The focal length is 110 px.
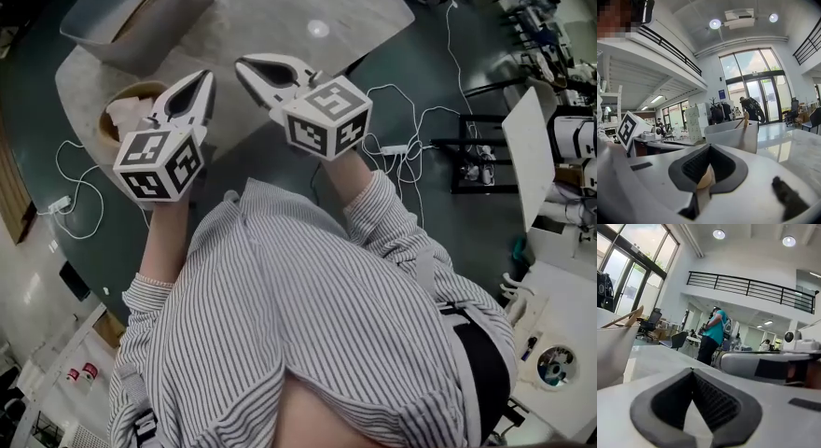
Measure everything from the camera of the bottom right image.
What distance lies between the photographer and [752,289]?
455.5 cm

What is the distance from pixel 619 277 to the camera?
2.345 m

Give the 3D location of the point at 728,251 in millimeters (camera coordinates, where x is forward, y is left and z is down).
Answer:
(4712, -1181, -4367)

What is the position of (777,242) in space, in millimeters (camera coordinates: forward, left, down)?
(3992, -3744, -4468)

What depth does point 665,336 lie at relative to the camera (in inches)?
167.58

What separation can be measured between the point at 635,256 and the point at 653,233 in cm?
131.4

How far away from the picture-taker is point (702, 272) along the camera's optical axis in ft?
16.700

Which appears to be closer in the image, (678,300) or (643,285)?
(643,285)

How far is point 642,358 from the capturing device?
0.611 meters

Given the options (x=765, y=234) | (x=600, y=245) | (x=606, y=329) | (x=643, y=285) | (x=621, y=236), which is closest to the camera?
(x=606, y=329)

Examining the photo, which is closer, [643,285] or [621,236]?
[621,236]

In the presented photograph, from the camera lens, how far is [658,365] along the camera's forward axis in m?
0.633

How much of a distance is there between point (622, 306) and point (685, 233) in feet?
13.740

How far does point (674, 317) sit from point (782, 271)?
19.053ft

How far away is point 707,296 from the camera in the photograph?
196.13 inches

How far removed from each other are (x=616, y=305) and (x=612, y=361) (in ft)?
12.015

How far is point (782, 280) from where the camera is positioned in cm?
423.4

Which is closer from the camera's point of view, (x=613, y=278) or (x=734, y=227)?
(x=613, y=278)

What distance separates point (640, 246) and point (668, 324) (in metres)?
3.282

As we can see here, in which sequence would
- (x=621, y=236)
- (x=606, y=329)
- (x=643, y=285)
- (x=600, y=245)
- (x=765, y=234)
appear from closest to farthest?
(x=606, y=329) → (x=600, y=245) → (x=621, y=236) → (x=643, y=285) → (x=765, y=234)

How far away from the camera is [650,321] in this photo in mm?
3313

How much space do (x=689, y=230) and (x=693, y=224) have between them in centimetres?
91.4

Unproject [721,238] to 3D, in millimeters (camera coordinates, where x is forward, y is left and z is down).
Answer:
(3629, -732, -4172)
